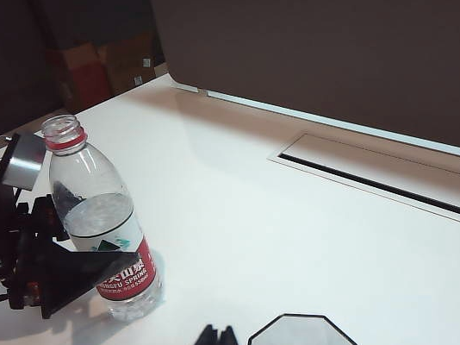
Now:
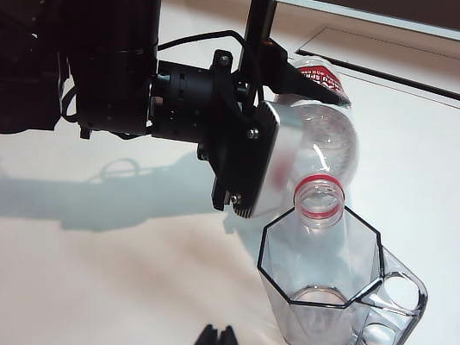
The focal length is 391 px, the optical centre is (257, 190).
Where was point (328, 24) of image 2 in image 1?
[307, 130]
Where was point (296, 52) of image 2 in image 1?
[279, 155]
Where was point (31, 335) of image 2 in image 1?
out of view
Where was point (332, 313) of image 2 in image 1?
out of view
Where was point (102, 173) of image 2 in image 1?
hidden
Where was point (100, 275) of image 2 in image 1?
out of view
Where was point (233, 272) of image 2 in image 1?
out of view
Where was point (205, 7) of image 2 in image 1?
[197, 112]
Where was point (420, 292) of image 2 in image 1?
out of view
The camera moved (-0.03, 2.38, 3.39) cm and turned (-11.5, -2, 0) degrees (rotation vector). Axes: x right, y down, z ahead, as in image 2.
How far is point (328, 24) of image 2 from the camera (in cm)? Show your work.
Match in image 1: (307, 130)
Lens distortion: small
Without the rotation = (307, 130) rotated by (11.5, 2, 0) degrees = (324, 45)
Parallax in y = 45 - 24 = 21 px
Pixels from centre = 45 - 190 = -145 px
Depth = (focal length · move down - pixels from centre · move ahead) / parallax = (391 · 2.38 - (-145) · 3.39) / 21 = (930.58 - (-491.55)) / 21 = 1422.13 / 21 = 67.7 cm
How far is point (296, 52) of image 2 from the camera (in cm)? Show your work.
Match in image 1: (279, 155)
Lens distortion: small
Without the rotation = (279, 155) rotated by (11.5, 2, 0) degrees = (294, 73)
Parallax in y = 73 - 52 = 21 px
Pixels from centre = 73 - 190 = -117 px
Depth = (focal length · move down - pixels from centre · move ahead) / parallax = (391 · 2.38 - (-117) · 3.39) / 21 = (930.58 - (-396.63)) / 21 = 1327.21 / 21 = 63.2 cm
